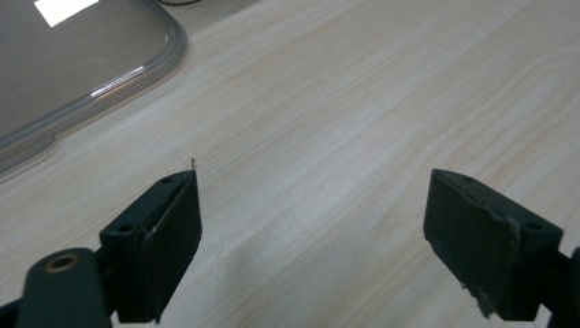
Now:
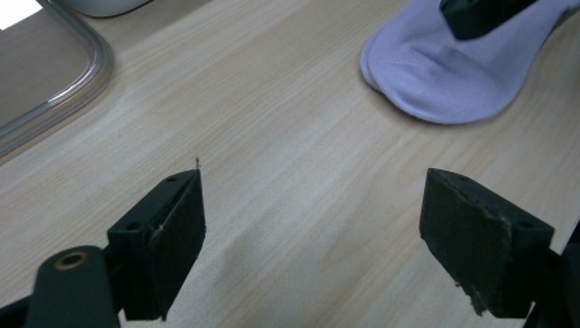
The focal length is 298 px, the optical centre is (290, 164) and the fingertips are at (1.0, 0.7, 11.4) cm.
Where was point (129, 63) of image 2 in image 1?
[199, 45]
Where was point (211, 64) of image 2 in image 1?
[274, 49]
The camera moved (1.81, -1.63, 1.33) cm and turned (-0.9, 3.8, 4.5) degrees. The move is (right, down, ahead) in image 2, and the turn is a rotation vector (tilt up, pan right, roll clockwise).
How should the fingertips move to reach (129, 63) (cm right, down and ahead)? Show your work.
Same point in image 1: (199, 45)
Lens distortion: small
Without the rotation = (199, 45) rotated by (0.9, -3.8, -4.5) degrees = (167, 45)
Parallax in x = 167 - 129 = 38 px
Pixels from centre = 167 - 290 = -123 px
Depth = (focal length * move right - pixels from centre * move ahead) / parallax = (298 * 1.81 - (-123) * 1.33) / 38 = (539.38 - (-163.59)) / 38 = 702.97 / 38 = 18.5 cm
Right of the camera = (x - centre x) * depth / focal length = (129 - 290) * 18.5 / 298 = -10.0 cm
Down from the camera = (y - centre y) * depth / focal length = (63 - 164) * 18.5 / 298 = -6.3 cm
Offset = (right, down, depth) - fingertips = (-10.0, -6.3, 18.5) - (1.0, 0.7, 11.4) = (-11.0, -7.0, 7.1) cm
Between the fingers? no
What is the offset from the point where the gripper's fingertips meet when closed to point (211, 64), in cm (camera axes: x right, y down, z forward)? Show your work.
Same point in image 1: (274, 49)
Lens distortion: small
Without the rotation = (274, 49) rotated by (0.9, -3.8, -4.5) degrees = (245, 45)
Parallax in x = 245 - 211 = 34 px
Pixels from centre = 245 - 290 = -45 px
Depth = (focal length * move right - pixels from centre * move ahead) / parallax = (298 * 1.81 - (-45) * 1.33) / 34 = (539.38 - (-59.85)) / 34 = 599.23 / 34 = 17.6 cm
Right of the camera = (x - centre x) * depth / focal length = (211 - 290) * 17.6 / 298 = -4.7 cm
Down from the camera = (y - centre y) * depth / focal length = (64 - 164) * 17.6 / 298 = -5.9 cm
Offset = (right, down, depth) - fingertips = (-4.7, -5.9, 17.6) - (1.0, 0.7, 11.4) = (-5.7, -6.6, 6.2) cm
Between the fingers? no
